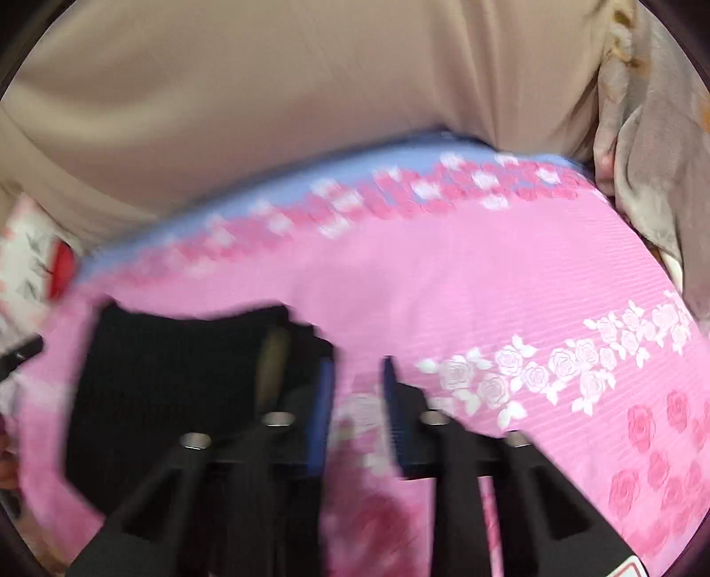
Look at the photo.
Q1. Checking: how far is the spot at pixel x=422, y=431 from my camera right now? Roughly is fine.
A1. It's 0.08 m away.

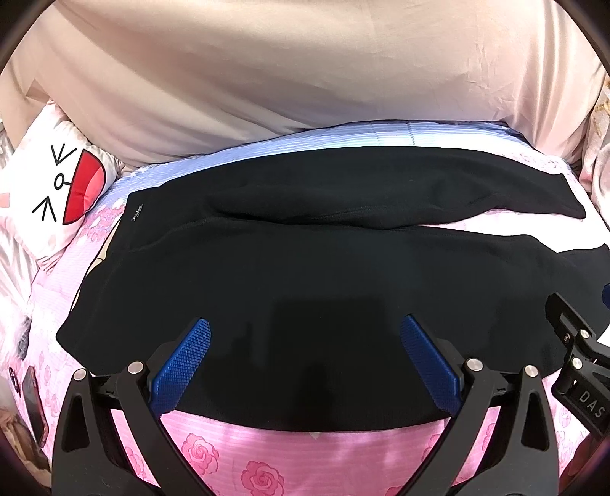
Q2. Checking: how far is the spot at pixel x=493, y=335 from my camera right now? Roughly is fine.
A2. It's 0.14 m away.

